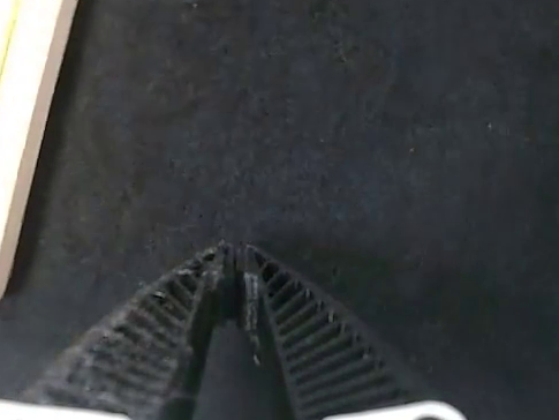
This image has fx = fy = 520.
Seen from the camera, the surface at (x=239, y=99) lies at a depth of 13.9 cm.
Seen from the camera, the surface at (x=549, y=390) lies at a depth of 14.2 cm.
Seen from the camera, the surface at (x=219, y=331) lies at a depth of 13.6 cm.
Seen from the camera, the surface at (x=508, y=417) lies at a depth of 14.1 cm.
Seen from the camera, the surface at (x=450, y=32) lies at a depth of 14.1 cm.
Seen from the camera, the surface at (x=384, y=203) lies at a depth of 14.0 cm.
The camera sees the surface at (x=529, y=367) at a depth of 14.2 cm.
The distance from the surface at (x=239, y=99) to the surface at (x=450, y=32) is 6.0 cm.
